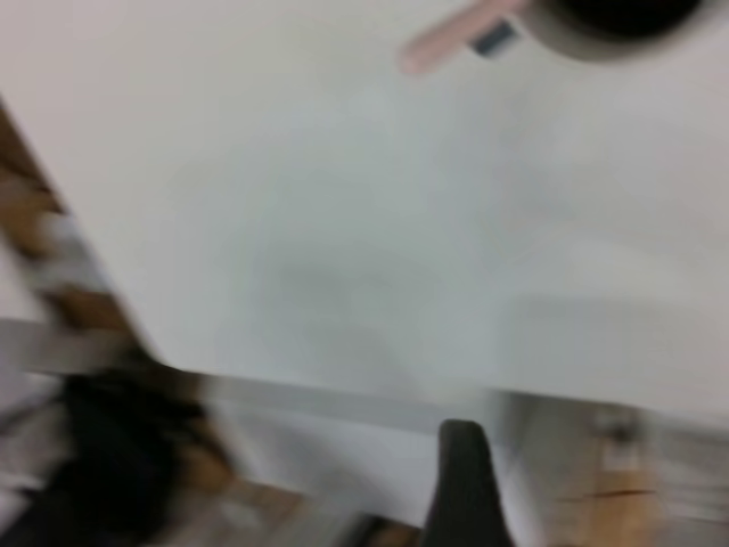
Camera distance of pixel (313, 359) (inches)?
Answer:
Pixel (313, 359) sits about 25.4 in away.
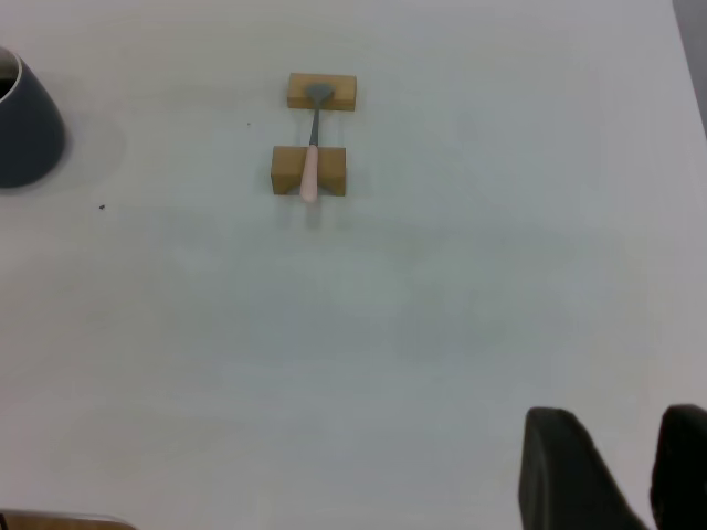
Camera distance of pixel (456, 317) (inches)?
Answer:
Pixel (456, 317) sits about 20.6 in away.
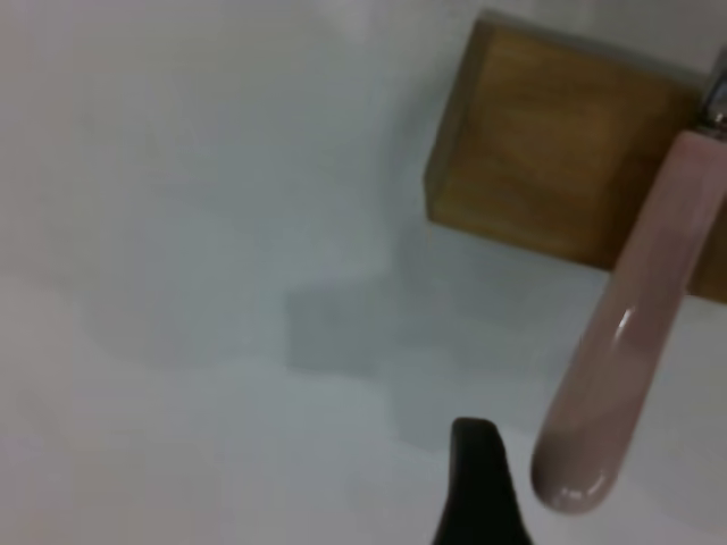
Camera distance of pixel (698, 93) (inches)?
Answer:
Pixel (698, 93) sits about 4.6 in away.
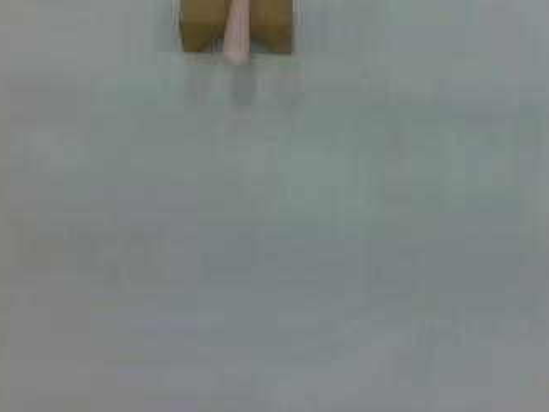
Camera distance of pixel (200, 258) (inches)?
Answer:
Pixel (200, 258) sits about 20.3 in away.
